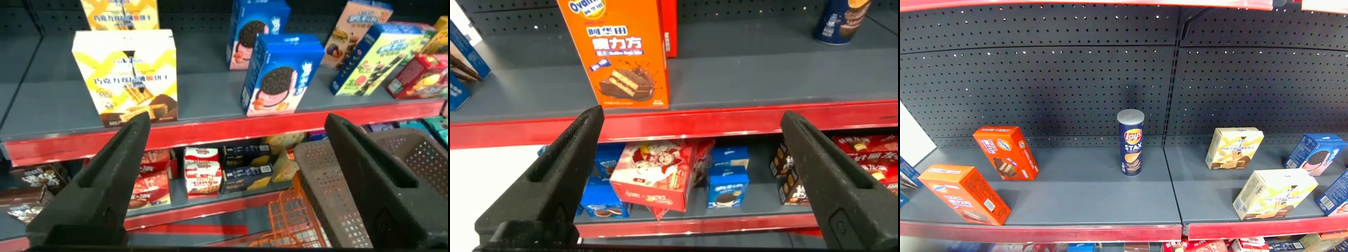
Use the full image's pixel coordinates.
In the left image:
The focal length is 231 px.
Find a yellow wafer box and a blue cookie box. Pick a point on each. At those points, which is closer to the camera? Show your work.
Yellow wafer box: at (126, 73), depth ≈ 28.3 cm
Blue cookie box: at (284, 70), depth ≈ 33.5 cm
Comparison: 28.3 < 33.5
Closer to the camera: yellow wafer box
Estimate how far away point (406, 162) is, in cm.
53.9
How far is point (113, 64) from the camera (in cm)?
26.9
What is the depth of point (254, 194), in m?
0.754
